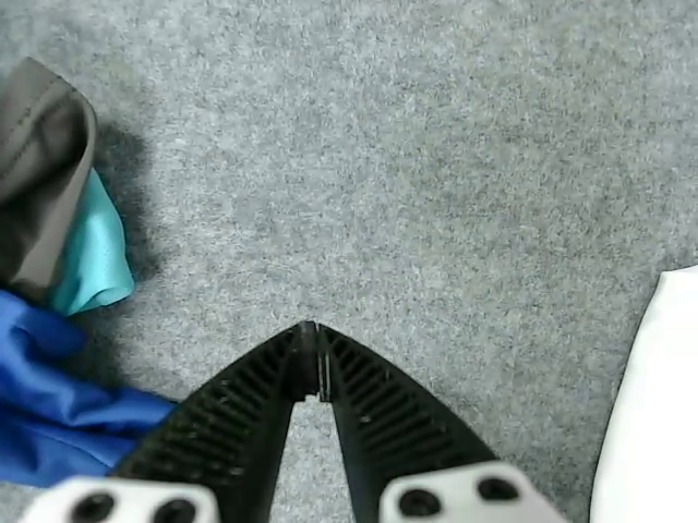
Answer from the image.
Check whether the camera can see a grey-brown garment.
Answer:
Yes.
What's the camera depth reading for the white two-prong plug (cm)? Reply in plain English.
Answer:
No white two-prong plug in view, so I can't say.
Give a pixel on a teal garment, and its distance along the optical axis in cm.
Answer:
93,256, 19.0cm
